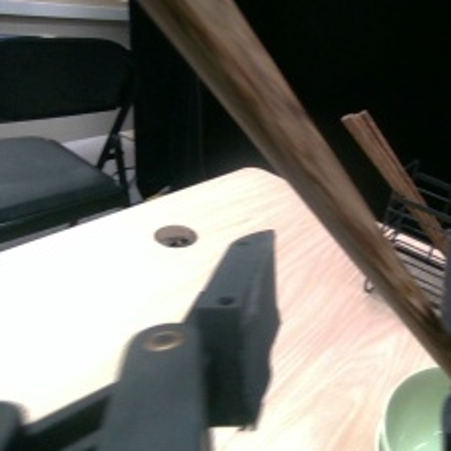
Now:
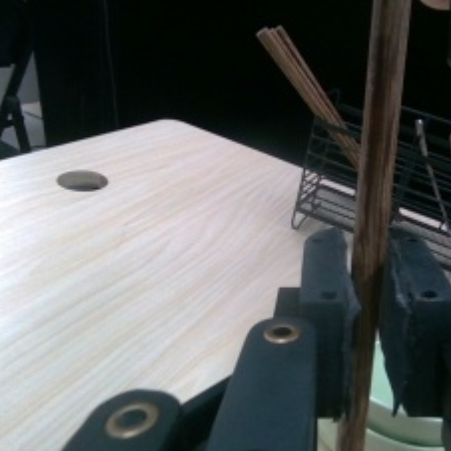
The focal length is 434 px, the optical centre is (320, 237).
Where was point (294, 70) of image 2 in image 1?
[376, 151]
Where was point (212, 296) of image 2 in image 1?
[287, 365]
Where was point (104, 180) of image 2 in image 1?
[194, 235]
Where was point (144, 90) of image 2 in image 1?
[228, 122]
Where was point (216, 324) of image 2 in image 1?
[290, 397]
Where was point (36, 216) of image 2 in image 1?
[136, 274]
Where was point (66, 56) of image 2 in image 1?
[162, 92]
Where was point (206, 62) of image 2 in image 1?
hidden
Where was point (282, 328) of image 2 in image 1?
on the gripper
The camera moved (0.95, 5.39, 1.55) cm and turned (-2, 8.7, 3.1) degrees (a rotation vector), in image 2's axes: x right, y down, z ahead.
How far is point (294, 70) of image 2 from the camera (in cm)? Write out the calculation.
Same point in image 1: (376, 151)
Lens distortion: small
Corrected for the turn = (376, 151) rotated by (2, -8.7, -3.1) degrees = (305, 135)
Disparity in y = 135 − 70 = 65 px
Pixels from centre = 135 − 237 = -102 px
Depth = (focal length × move down − pixels from centre × move ahead) ÷ disparity = (434 × 5.39 − (-102) × 1.55) ÷ 65 = (2339.26 − (-158.1)) ÷ 65 = 2497.36 ÷ 65 = 38.4 cm
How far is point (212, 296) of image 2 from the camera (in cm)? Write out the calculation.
Same point in image 1: (287, 365)
Lens distortion: small
Corrected for the turn = (287, 365) rotated by (2, -8.7, -3.1) degrees = (227, 355)
Disparity in y = 355 − 296 = 59 px
Pixels from centre = 355 − 237 = 118 px
Depth = (focal length × move down − pixels from centre × move ahead) ÷ disparity = (434 × 5.39 − 118 × 1.55) ÷ 59 = (2339.26 − 182.9) ÷ 59 = 2156.36 ÷ 59 = 36.5 cm
